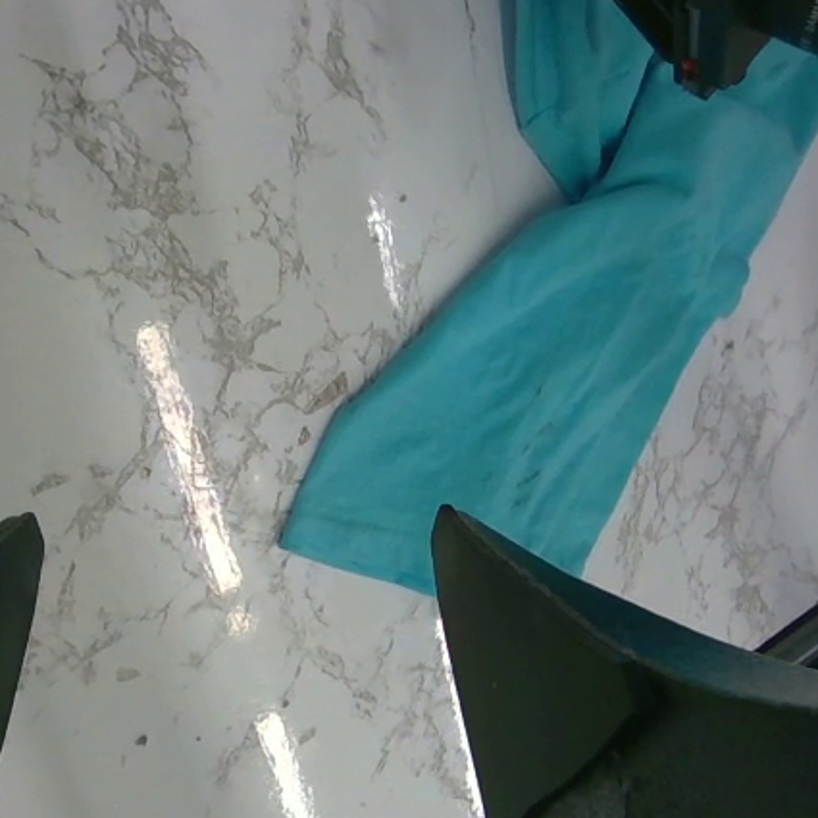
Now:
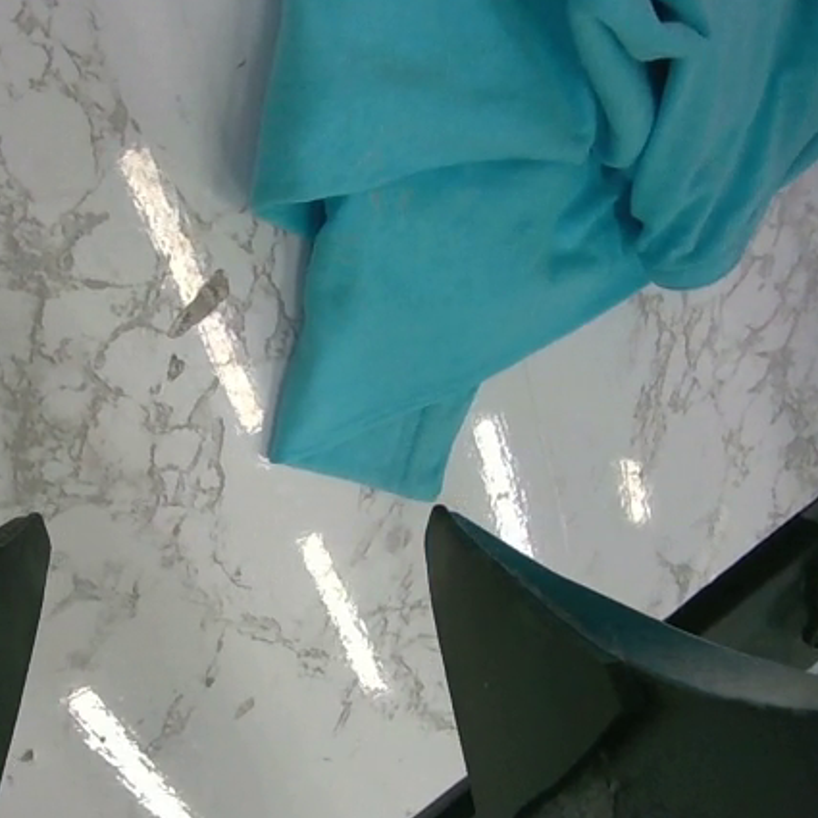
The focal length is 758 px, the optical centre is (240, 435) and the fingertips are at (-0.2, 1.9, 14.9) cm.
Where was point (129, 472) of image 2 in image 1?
[261, 509]
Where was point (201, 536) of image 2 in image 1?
[300, 572]
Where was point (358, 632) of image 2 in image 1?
[401, 684]
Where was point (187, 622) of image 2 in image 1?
[278, 645]
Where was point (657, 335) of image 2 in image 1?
[635, 476]
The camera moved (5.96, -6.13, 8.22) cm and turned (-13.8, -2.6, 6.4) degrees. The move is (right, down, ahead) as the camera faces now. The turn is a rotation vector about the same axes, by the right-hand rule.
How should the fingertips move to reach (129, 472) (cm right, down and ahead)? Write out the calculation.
Match in image 1: (261, 509)
Lens distortion: small
Corrected for the turn = (261, 509) rotated by (13.8, 2.6, -6.4) degrees = (294, 321)
Parallax in x = 294 - 129 = 165 px
Pixels from centre = 294 - 240 = 54 px
Depth = (focal length * move right - pixels from centre * move ahead) / parallax = (758 * 5.96 - 54 * 8.22) / 165 = (4517.68 - 443.88) / 165 = 4073.8 / 165 = 24.7 cm
Right of the camera = (x - centre x) * depth / focal length = (129 - 240) * 24.7 / 758 = -3.6 cm
Down from the camera = (y - centre y) * depth / focal length = (472 - 435) * 24.7 / 758 = 1.2 cm
Offset = (right, down, depth) - fingertips = (-3.6, 1.2, 24.7) - (-0.2, 1.9, 14.9) = (-3.4, -0.7, 9.8) cm
Would the fingertips close on that exact spot? no
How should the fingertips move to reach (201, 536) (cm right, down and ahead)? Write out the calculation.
Match in image 1: (300, 572)
Lens distortion: small
Corrected for the turn = (300, 572) rotated by (13.8, 2.6, -6.4) degrees = (338, 379)
Parallax in y = 379 - 536 = -157 px
Pixels from centre = 379 - 435 = -56 px
Depth = (focal length * move down - pixels from centre * move ahead) / parallax = (758 * (-6.13) - (-56) * 8.22) / (-157) = (-4646.54 - (-460.32)) / (-157) = -4186.22 / (-157) = 26.7 cm
Right of the camera = (x - centre x) * depth / focal length = (201 - 240) * 26.7 / 758 = -1.4 cm
Down from the camera = (y - centre y) * depth / focal length = (536 - 435) * 26.7 / 758 = 3.6 cm
Offset = (right, down, depth) - fingertips = (-1.4, 3.6, 26.7) - (-0.2, 1.9, 14.9) = (-1.2, 1.7, 11.8) cm
Would the fingertips close on that exact spot? no
